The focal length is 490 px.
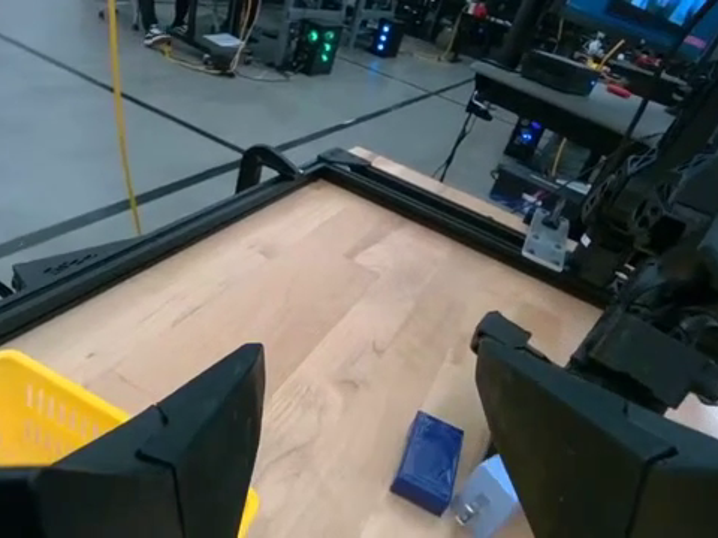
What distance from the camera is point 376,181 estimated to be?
2.238 feet

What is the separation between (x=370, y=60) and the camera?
557.3 cm

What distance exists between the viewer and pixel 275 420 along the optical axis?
1.037 feet

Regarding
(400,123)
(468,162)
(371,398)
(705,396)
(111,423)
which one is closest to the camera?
(111,423)

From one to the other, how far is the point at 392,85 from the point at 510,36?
14.209 ft

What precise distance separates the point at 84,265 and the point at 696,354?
40.4cm

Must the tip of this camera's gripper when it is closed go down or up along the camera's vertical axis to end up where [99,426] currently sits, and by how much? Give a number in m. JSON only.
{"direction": "down", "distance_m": 0.057}

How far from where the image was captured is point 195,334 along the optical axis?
1.171 ft

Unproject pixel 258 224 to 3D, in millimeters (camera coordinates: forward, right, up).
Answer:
(515, -109, 47)

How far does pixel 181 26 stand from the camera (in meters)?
4.053

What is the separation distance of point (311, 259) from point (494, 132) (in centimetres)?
417.3

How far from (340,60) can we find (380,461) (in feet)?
18.095

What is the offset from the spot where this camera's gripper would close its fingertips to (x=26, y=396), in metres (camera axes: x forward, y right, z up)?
(0.123, -0.172, -0.045)

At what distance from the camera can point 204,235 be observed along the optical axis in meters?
0.462

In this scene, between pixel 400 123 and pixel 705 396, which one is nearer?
pixel 705 396

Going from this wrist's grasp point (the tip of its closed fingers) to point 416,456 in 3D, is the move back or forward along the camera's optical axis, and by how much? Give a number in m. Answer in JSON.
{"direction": "forward", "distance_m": 0.198}

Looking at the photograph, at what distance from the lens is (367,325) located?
42.8cm

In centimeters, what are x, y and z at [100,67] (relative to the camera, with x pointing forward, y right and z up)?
(317.6, -176.0, 137.2)

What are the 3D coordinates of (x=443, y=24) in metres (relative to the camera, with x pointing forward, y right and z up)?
(5.955, 1.011, 2.958)

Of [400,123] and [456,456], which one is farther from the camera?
[400,123]

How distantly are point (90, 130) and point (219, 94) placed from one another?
1202 millimetres

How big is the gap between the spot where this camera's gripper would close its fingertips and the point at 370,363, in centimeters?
28.5

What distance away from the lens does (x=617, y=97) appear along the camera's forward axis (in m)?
1.074

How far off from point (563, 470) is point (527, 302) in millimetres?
492

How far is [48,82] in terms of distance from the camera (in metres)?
2.743

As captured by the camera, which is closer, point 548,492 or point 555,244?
point 548,492

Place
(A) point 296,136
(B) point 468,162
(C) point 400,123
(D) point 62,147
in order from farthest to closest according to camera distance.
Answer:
(C) point 400,123, (B) point 468,162, (A) point 296,136, (D) point 62,147
